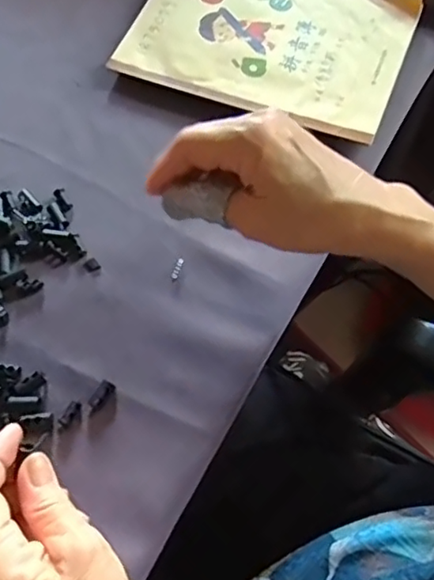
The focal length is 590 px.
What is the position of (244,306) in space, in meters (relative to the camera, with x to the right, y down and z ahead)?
(0.018, 0.010, 0.373)

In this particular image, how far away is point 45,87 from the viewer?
45.4 cm

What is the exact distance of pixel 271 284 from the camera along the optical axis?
1.230ft

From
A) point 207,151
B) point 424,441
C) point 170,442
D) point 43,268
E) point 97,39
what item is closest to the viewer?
point 207,151

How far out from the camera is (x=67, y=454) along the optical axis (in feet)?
1.117

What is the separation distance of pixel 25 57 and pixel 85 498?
0.346 metres

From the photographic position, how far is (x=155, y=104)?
437 mm

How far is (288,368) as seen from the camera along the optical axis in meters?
0.550

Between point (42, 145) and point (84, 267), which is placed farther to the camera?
point (42, 145)

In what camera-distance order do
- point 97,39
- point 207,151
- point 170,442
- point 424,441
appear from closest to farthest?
point 207,151 → point 170,442 → point 97,39 → point 424,441

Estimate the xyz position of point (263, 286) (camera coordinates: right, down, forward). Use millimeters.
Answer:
(30, -2, 375)

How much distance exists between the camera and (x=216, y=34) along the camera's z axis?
0.455m

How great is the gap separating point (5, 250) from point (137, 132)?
129 millimetres

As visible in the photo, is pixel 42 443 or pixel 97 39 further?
pixel 97 39

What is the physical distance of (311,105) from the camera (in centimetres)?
42.3

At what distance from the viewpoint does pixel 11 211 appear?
0.405m

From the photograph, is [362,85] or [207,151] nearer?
[207,151]

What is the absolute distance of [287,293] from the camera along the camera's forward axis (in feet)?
1.213

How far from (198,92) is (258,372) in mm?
215

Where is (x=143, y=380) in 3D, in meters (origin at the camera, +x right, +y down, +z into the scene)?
(-0.045, 0.055, 0.358)

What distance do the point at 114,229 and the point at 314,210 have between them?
162 mm

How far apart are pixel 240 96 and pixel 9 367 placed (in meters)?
0.251

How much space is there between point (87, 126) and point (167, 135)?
0.206 ft
